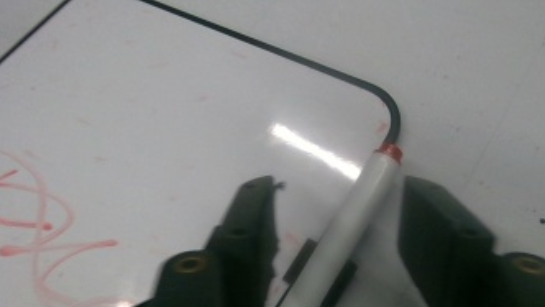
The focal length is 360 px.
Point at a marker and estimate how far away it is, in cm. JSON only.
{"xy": [332, 261], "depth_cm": 11.1}
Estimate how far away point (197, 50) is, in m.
0.170
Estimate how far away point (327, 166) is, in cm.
13.4
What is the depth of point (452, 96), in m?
0.140
